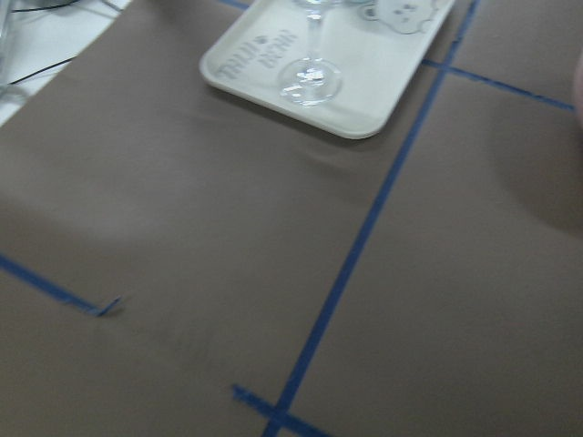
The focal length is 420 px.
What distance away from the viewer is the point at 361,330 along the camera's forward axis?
34.9cm

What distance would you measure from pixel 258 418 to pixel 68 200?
0.902ft

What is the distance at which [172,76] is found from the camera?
19.62 inches

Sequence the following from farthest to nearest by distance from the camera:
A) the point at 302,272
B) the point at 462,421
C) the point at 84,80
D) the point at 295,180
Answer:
the point at 84,80, the point at 295,180, the point at 302,272, the point at 462,421

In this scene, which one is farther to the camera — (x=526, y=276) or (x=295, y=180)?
(x=295, y=180)

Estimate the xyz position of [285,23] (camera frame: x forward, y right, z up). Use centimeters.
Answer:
(53.7, -0.8, 25.1)

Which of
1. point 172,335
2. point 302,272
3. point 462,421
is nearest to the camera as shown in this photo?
point 462,421

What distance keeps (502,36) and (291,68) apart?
10.18 inches

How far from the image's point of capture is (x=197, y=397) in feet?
1.069

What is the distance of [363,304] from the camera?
14.18 inches

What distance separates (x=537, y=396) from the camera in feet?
1.058

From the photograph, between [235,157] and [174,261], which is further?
[235,157]

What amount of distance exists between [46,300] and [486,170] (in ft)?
1.390

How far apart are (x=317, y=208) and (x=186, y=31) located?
12.04 inches

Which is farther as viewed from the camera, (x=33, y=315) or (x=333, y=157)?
(x=333, y=157)

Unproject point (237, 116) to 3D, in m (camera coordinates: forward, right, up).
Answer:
(0.466, -0.060, 0.114)

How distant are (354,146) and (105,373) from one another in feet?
1.022

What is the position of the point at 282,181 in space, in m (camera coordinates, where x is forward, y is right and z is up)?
(0.422, -0.009, 0.039)

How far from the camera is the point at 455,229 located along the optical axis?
0.390 m

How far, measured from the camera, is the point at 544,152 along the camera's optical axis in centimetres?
42.6

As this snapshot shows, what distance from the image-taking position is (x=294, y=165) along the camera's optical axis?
17.02 inches

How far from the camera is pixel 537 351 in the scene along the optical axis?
1.112 feet

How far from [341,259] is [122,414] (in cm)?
21.5
